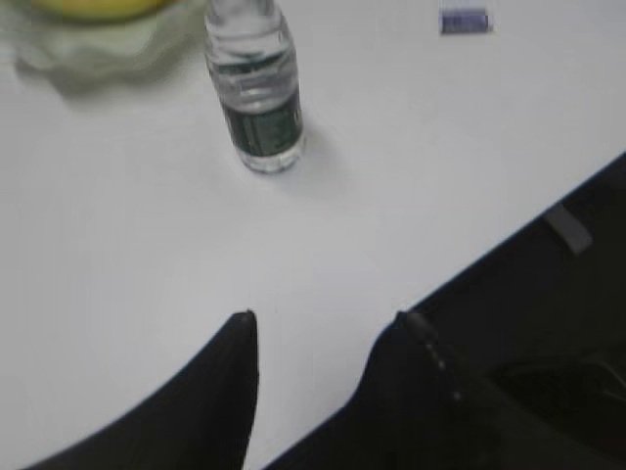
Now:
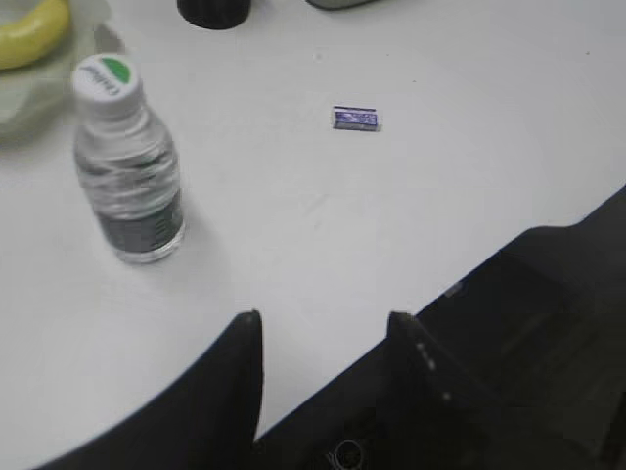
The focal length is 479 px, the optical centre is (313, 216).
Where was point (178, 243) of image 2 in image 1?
[299, 153]
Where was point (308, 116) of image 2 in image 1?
[413, 26]
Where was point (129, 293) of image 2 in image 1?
[258, 200]
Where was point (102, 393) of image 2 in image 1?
[244, 284]
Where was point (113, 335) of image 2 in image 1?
[249, 236]
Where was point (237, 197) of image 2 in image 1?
[349, 109]
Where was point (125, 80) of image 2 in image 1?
out of view
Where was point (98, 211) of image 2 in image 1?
[227, 107]
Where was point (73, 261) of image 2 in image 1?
[207, 176]
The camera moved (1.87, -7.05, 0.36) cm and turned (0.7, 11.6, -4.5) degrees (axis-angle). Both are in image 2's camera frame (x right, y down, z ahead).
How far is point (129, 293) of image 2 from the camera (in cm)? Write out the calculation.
Same point in image 1: (258, 200)
Lens distortion: small
Without the rotation = (258, 200) rotated by (-0.7, -11.6, 4.5) degrees = (157, 197)
Disparity in y = 197 - 293 = -96 px
Pixels from centre = 197 - 216 = -19 px
Depth = (focal length × move down - pixels from centre × move ahead) / disparity = (479 × (-7.05) - (-19) × 0.36) / (-96) = (-3376.95 - (-6.84)) / (-96) = -3370.11 / (-96) = 35.1 cm
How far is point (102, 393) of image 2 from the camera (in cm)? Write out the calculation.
Same point in image 1: (244, 284)
Lens distortion: small
Without the rotation = (244, 284) rotated by (-0.7, -11.6, 4.5) degrees = (135, 284)
Disparity in y = 284 - 393 = -109 px
Pixels from centre = 284 - 216 = 68 px
Depth = (focal length × move down - pixels from centre × move ahead) / disparity = (479 × (-7.05) - 68 × 0.36) / (-109) = (-3376.95 - 24.48) / (-109) = -3401.43 / (-109) = 31.2 cm
